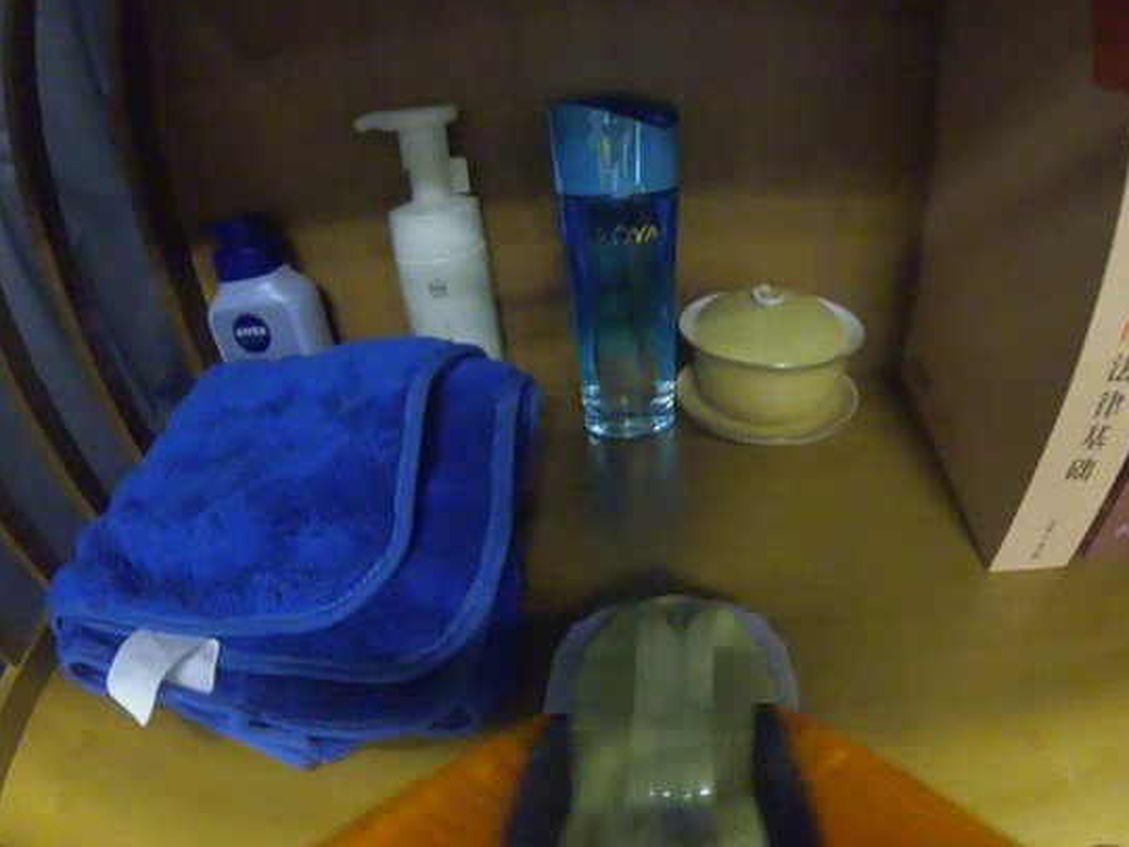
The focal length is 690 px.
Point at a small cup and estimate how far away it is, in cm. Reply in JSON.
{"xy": [776, 337], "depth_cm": 28.6}
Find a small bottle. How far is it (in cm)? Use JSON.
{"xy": [266, 316], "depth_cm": 30.2}
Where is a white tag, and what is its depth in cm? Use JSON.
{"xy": [164, 655], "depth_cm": 16.8}
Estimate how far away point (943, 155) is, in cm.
27.9
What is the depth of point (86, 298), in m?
0.24
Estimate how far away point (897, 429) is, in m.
0.34
